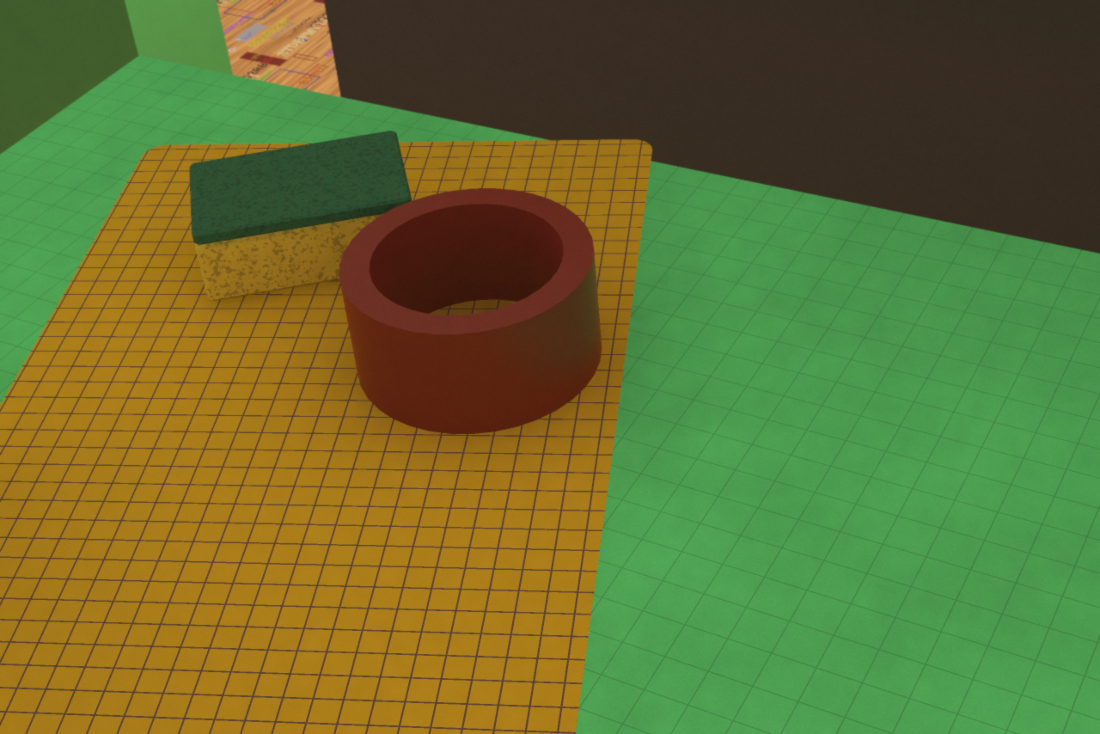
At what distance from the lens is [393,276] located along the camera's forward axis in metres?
0.70

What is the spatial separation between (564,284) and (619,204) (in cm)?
13.8

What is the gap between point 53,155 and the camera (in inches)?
33.71

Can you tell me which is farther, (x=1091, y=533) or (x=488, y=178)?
(x=488, y=178)

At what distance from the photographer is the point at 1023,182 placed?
3.041 feet

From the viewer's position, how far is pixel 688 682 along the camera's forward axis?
55.4cm

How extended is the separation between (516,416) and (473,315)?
45 millimetres

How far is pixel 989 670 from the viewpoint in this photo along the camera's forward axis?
0.55m

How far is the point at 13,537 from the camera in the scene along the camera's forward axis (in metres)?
0.64

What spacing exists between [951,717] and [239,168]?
398 millimetres

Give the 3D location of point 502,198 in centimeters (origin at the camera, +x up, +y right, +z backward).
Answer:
(6.9, -1.9, -70.1)

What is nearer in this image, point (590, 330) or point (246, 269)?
point (590, 330)

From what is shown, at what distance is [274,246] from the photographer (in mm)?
731

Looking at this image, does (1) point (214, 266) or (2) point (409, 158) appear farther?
(2) point (409, 158)

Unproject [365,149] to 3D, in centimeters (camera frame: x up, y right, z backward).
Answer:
(9.7, -8.2, -76.5)

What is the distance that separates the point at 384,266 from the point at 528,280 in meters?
0.06

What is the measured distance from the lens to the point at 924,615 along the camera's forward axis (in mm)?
568
